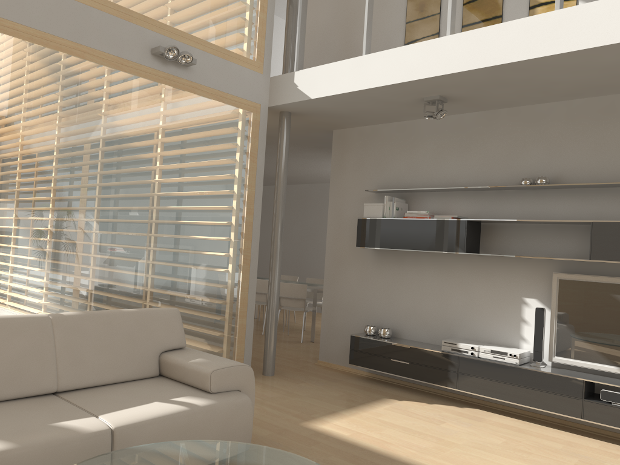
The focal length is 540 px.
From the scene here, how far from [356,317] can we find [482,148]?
2200 millimetres

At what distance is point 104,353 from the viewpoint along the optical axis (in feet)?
10.5

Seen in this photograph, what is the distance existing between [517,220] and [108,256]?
331cm

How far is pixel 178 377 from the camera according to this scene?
10.9 feet

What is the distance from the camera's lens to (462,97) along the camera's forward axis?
15.3 feet

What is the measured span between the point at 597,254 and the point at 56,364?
3.77m

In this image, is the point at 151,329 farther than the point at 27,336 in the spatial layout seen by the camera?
Yes

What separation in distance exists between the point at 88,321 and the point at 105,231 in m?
1.10

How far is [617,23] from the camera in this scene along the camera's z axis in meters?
3.33

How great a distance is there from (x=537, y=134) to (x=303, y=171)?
5477 millimetres

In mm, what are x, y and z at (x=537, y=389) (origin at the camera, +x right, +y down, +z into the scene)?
(1808, 1249, 4269)

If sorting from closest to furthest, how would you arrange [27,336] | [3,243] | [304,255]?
[27,336] → [3,243] → [304,255]

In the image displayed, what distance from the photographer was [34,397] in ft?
9.40

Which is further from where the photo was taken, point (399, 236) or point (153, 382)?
point (399, 236)

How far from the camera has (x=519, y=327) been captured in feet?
15.4

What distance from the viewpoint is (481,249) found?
4958mm

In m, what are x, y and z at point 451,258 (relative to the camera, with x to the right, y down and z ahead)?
(1.36, 0.25, 5.15)

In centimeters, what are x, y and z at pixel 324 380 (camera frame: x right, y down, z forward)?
(14, 149, 539)

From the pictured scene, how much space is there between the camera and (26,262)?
370 centimetres

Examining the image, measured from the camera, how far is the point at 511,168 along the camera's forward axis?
4.82 m

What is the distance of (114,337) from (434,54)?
309 cm

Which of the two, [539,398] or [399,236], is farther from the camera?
[399,236]

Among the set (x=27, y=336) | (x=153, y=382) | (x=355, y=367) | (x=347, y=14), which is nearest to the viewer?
(x=27, y=336)
